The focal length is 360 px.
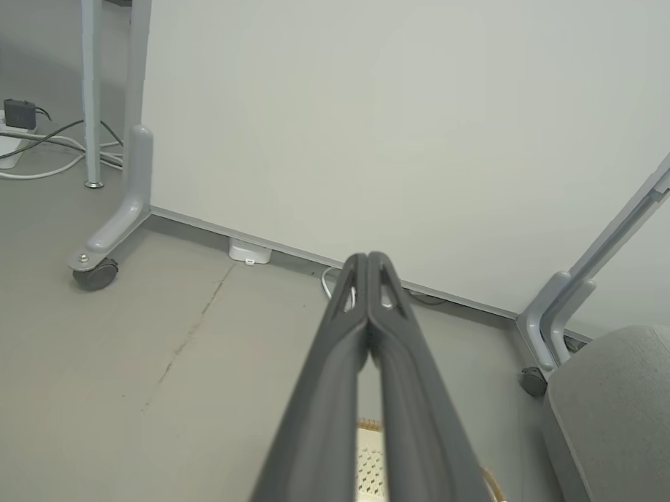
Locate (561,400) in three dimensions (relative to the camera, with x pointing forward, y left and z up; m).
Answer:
(0.599, -0.407, -0.271)

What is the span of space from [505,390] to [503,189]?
1.478ft

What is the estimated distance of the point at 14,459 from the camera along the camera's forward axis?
0.459 metres

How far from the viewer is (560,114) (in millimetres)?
591

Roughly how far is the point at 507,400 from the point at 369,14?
0.802 m

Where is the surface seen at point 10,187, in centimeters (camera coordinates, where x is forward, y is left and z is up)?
(81.2, 69.5, 13.7)

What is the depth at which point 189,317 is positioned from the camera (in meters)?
0.687

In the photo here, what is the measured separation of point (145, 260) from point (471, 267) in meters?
0.702

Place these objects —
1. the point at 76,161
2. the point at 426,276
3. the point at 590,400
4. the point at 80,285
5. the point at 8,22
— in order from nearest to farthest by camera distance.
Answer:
the point at 590,400
the point at 80,285
the point at 426,276
the point at 76,161
the point at 8,22

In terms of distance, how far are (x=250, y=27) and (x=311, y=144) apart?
0.211 m

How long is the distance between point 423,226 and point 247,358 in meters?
0.434

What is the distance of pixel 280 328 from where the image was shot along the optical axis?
0.730m

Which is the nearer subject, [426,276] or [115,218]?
[115,218]

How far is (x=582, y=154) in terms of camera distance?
62.6 centimetres

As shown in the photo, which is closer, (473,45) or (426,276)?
(473,45)

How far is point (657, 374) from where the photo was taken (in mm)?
460

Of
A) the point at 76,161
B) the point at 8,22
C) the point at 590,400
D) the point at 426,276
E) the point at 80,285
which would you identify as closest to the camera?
the point at 590,400

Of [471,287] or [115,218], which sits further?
[471,287]

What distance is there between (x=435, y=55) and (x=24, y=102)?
1023 mm

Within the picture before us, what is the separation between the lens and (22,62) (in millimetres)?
1299

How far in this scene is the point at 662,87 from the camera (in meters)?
0.543

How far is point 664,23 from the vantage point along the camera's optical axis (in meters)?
0.489

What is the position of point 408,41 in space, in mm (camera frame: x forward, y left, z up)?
(556, -120, 343)
